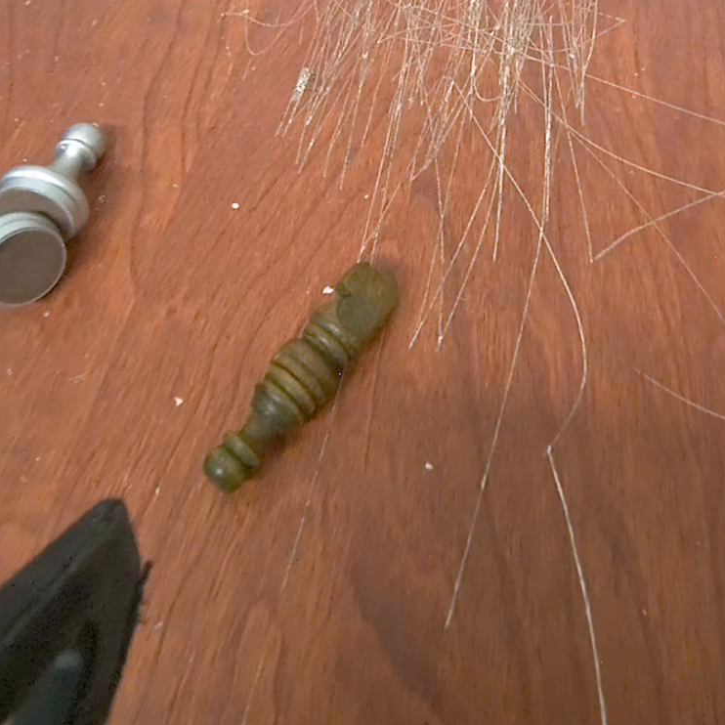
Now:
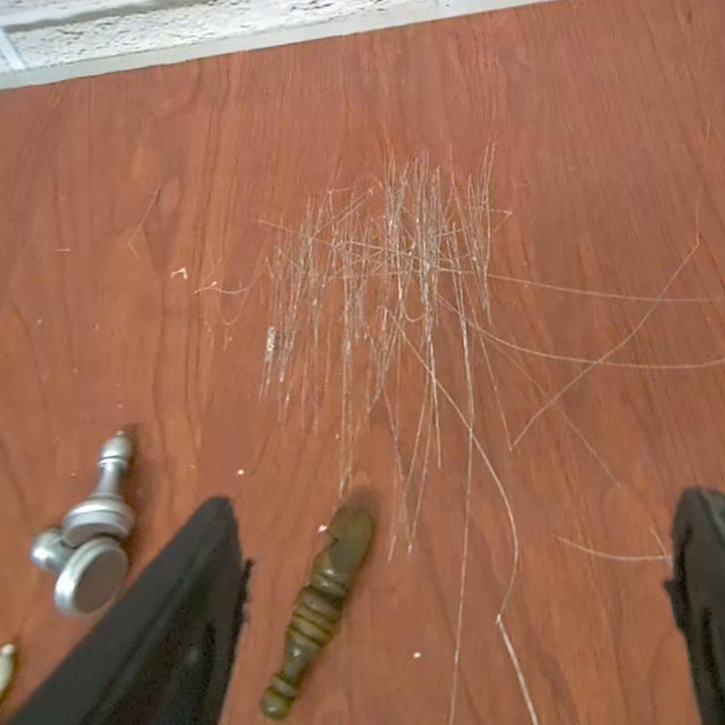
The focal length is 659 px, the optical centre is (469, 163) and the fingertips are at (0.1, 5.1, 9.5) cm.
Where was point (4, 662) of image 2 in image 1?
out of view
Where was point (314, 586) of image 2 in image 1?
[307, 339]
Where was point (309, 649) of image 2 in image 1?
[286, 411]
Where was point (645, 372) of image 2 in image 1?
out of view
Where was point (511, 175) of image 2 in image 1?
out of view
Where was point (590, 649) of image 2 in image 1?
[674, 517]
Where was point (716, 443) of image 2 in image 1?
out of view
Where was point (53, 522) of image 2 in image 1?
out of view
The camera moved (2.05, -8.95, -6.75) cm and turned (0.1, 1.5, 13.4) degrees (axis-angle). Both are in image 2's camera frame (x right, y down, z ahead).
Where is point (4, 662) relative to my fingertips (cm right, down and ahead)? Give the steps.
Same point in image 1: out of view, so can't triangulate
Depth ≈ 23.8 cm
Right of the camera ≈ -16.8 cm
Down from the camera ≈ 16.9 cm
From the fingertips = (right, down, depth) − fingertips = (-16.8, 16.9, 23.8) − (0.1, 5.1, 9.5) = (-16.9, 11.8, 14.3) cm
Between the fingers? no
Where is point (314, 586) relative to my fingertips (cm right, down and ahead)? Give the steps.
Same point in image 1: (307, 339)
Lens distortion: small, but non-square pixels can throw off triangulation
Depth ≈ 23.9 cm
Right of the camera ≈ -5.6 cm
Down from the camera ≈ 14.4 cm
From the fingertips = (right, down, depth) − fingertips = (-5.6, 14.4, 23.9) − (0.1, 5.1, 9.5) = (-5.7, 9.3, 14.4) cm
Between the fingers? no
